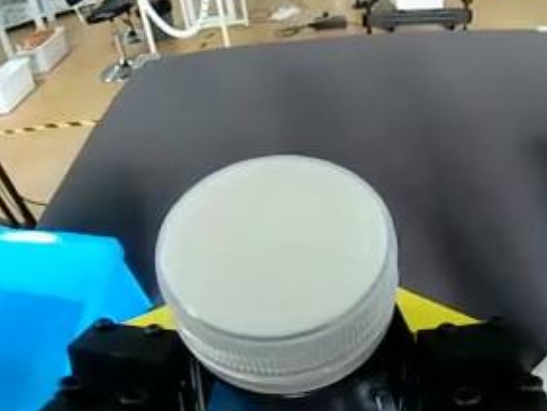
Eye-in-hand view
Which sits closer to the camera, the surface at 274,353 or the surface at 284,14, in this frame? the surface at 274,353
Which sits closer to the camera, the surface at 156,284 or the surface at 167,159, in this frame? the surface at 156,284
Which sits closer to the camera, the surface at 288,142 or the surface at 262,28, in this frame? the surface at 288,142
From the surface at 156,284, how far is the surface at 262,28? roughly 2543 millimetres
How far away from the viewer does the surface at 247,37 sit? roughly 2474 millimetres
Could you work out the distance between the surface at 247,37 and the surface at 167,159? roughly 2307 millimetres
